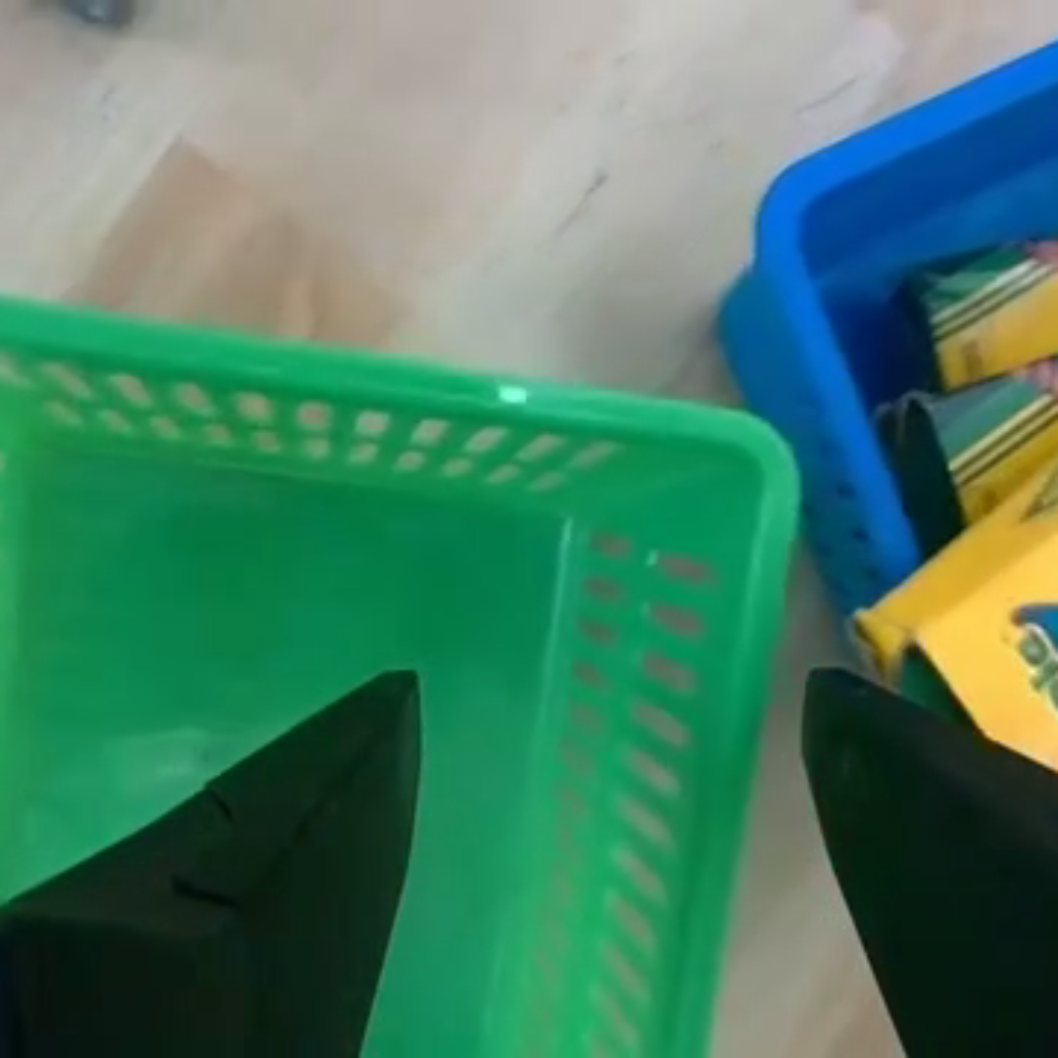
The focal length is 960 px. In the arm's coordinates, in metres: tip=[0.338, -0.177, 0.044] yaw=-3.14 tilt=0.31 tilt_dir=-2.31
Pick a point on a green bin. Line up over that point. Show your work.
Green bin: at (174, 648)
Going straight down, the gripper lands at: (529, 614)
Error right in the image ≈ -0.057 m
Error up in the image ≈ -0.003 m
Image right, in the arm's axes = (cos(yaw), sin(yaw)) = (cos(-3.14), sin(-3.14)) = (-1.000, -0.002)
Image up, in the arm's axes = (-sin(yaw), cos(yaw)) = (0.002, -1.000)
Move = error right × image right + error up × image up = -0.057 × (-1.000, -0.002) + (-0.003) × (0.002, -1.000) = (0.057, 0.003) m
Goal = tip + move = (0.338, -0.177) + (0.057, 0.003) = (0.395, -0.174) m
Distance to move = √(0.057² + 0.003²) = 0.057 m
Lined up before moving (within 0.02 m)? 0.057 ≥ 0.02, so no
